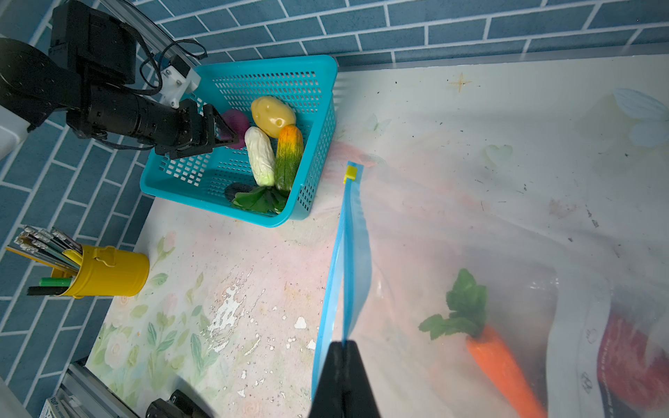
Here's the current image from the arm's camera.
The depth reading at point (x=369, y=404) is 6 cm.
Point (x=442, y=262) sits 33 cm from the camera.
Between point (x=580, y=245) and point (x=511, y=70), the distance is 27 cm.
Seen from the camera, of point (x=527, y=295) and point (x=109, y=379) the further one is point (x=109, y=379).
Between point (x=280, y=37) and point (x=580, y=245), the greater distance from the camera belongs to point (x=280, y=37).
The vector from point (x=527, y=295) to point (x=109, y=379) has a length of 76 cm.
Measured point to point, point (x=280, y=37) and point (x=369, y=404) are 61 cm apart.
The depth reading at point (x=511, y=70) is 37 cm.
